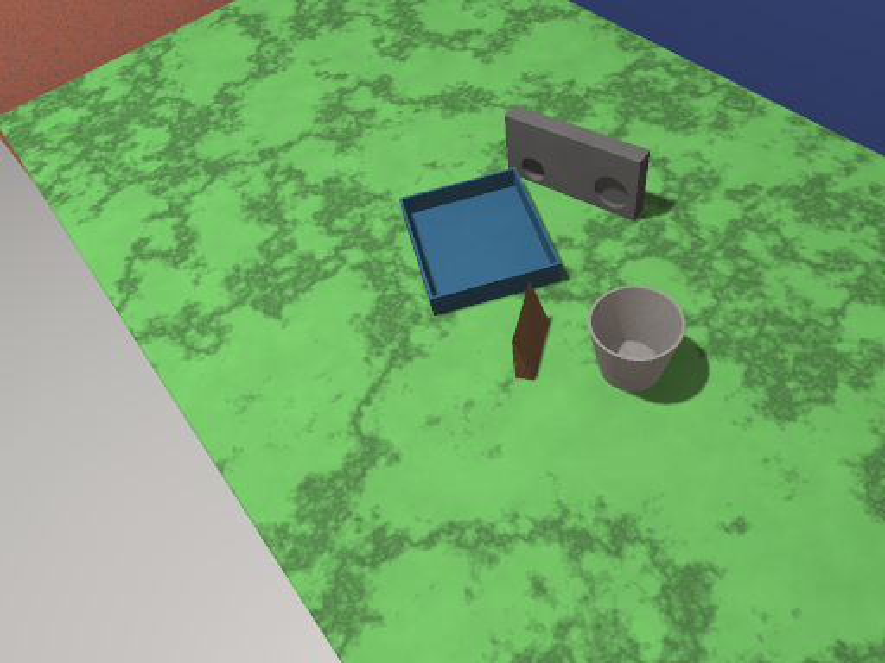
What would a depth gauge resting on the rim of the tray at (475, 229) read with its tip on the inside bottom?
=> 1.1 inches
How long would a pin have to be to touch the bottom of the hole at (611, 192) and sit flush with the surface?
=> 0.3 inches
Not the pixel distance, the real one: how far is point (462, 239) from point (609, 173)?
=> 7.4 inches
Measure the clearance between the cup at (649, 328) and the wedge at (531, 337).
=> 2.4 inches
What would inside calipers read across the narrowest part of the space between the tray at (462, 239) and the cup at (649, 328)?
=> 3.8 inches
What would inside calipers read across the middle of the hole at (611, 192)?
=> 1.8 inches
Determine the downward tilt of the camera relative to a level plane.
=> 53°
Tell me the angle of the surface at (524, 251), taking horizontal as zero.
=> 0°
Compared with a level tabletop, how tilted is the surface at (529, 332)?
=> 72°
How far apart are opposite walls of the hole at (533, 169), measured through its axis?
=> 1.4 inches
